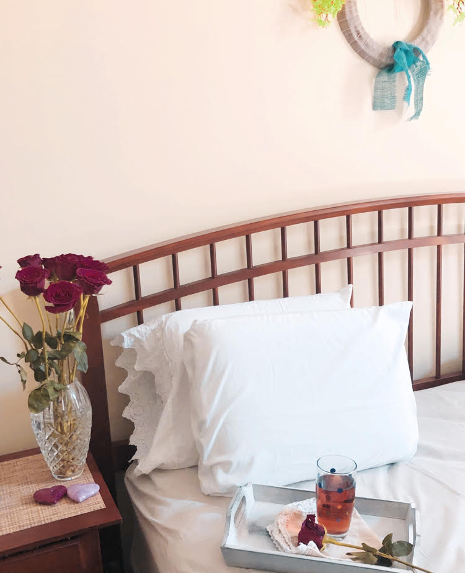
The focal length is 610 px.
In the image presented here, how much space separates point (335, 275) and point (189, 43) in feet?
2.63

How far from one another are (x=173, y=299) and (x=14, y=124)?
58 cm

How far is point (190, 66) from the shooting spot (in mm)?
1592

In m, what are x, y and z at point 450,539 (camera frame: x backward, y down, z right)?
(-1.16, 0.48, 0.42)

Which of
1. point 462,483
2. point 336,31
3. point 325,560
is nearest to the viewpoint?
point 325,560

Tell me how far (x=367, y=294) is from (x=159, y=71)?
93 centimetres

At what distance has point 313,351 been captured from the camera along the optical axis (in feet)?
4.62

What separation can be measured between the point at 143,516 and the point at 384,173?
1.22 metres

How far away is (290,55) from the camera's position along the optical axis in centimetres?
170

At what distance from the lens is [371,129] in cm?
185

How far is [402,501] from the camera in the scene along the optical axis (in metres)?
1.23

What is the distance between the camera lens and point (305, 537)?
108cm

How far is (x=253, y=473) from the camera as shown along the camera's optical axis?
1315 millimetres

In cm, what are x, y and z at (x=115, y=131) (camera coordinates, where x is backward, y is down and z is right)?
(-154, -39, -30)

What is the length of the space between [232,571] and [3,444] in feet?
2.49

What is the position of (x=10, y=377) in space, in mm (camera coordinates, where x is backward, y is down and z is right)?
(-1537, 232, -564)

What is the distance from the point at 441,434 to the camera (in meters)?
1.61

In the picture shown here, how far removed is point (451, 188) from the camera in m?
2.01

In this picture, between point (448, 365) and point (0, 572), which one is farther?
point (448, 365)

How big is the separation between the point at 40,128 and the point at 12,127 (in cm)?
7

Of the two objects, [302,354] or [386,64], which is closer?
[302,354]

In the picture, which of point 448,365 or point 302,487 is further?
point 448,365

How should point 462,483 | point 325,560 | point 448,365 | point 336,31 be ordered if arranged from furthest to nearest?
point 448,365 → point 336,31 → point 462,483 → point 325,560
